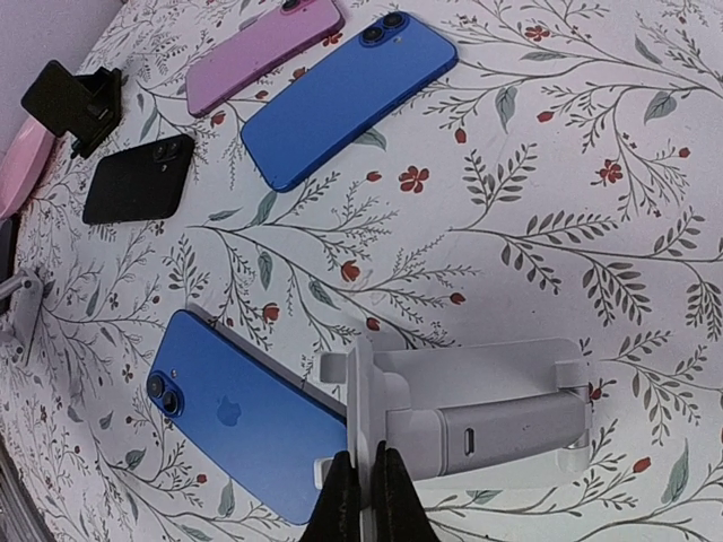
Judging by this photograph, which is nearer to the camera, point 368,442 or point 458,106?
point 368,442

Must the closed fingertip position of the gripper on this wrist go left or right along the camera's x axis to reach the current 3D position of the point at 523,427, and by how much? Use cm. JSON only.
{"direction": "right", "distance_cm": 4.9}

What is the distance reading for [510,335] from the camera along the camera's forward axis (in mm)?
170

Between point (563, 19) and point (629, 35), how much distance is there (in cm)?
4.6

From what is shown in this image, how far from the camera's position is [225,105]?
0.27 metres

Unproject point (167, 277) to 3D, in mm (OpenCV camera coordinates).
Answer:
(-140, 6, 253)

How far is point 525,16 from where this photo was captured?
20.3 cm

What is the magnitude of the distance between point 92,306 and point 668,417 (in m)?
0.41

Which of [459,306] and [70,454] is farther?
[70,454]

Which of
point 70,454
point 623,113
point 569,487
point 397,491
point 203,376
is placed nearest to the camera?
point 397,491

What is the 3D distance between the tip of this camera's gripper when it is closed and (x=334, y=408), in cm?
10.1

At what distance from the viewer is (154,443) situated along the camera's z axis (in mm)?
227

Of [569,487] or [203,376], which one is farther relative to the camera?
[203,376]

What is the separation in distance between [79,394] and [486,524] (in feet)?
1.10

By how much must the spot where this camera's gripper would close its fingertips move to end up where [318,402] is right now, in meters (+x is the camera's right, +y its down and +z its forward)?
(-0.025, 0.017, 0.097)

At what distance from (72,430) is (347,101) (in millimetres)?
366

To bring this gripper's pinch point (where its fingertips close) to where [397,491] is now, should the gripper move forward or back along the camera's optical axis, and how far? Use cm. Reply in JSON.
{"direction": "back", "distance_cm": 2.3}

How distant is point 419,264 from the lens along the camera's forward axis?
0.19 meters

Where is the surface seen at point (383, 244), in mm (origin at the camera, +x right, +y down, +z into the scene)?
(11, -13, 202)

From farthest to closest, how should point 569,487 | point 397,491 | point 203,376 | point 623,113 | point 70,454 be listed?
point 70,454 → point 203,376 → point 623,113 → point 569,487 → point 397,491

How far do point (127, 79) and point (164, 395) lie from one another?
367mm

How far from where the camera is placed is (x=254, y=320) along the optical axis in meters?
0.22

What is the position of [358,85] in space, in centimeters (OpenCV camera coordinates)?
(-0.3, -11.5, 22.4)

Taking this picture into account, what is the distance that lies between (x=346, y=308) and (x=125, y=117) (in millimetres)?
329

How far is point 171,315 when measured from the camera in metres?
0.24

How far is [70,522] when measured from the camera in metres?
0.25

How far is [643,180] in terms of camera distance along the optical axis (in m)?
0.16
